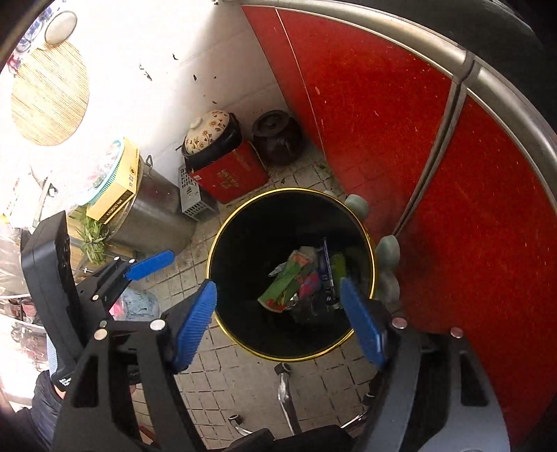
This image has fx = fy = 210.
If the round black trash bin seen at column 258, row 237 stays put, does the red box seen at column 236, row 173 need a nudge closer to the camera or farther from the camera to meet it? Closer.
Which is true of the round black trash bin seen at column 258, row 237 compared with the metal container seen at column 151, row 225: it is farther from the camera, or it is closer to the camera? Closer.
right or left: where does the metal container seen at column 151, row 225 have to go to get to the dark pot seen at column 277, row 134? Right.
